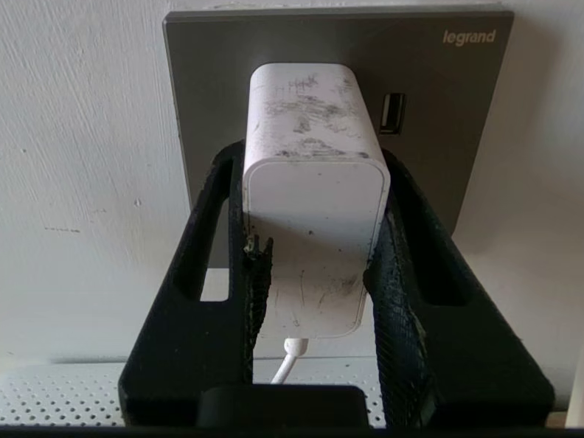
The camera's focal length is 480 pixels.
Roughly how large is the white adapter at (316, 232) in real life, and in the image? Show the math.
Physical span: about 6.9 cm
Edges: (316, 63), (316, 337)
Span in the image = 337 - 63 = 274 px
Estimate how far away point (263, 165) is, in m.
0.094
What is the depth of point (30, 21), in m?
0.133
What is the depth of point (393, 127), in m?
0.135
